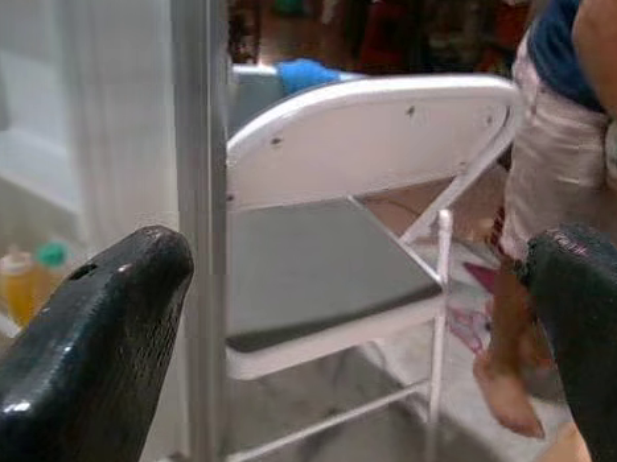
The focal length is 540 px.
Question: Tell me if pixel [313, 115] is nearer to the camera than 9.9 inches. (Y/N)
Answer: N.

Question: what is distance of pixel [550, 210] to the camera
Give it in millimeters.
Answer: Approximately 897 millimeters.

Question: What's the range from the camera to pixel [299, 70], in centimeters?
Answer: Approximately 101.9 centimeters.

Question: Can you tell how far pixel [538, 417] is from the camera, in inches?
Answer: Approximately 43.6 inches.

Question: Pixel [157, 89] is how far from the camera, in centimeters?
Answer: Approximately 43.7 centimeters.

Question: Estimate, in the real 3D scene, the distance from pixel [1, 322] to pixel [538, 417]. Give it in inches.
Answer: Approximately 39.7 inches.

